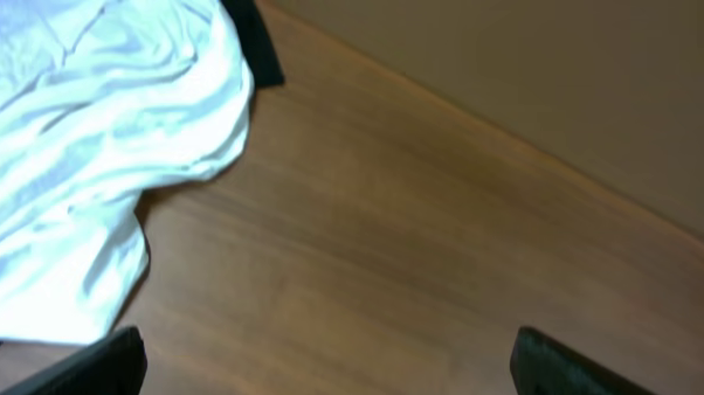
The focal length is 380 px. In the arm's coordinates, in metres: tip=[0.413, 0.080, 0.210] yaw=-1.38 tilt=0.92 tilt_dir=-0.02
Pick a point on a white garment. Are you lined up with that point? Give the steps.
White garment: at (105, 83)
Spot straight below the gripper: (253, 373)
Gap right in the image: about -0.144 m
Gap up in the image: about 0.216 m
Image right, in the arm's axes = (cos(yaw), sin(yaw)) = (cos(-1.38), sin(-1.38)) = (0.190, -0.982)
Image up, in the arm's axes = (-sin(yaw), cos(yaw)) = (0.982, 0.190)
Move = gap right * image right + gap up * image up = -0.144 * (0.190, -0.982) + 0.216 * (0.982, 0.190) = (0.185, 0.182) m
New position = tip + move = (0.413, 0.080) + (0.185, 0.182) = (0.598, 0.262) m
Distance to move = sqrt(0.185^2 + 0.182^2) = 0.260 m
Lined up (within 0.02 m)? 0.260 >= 0.02, so no
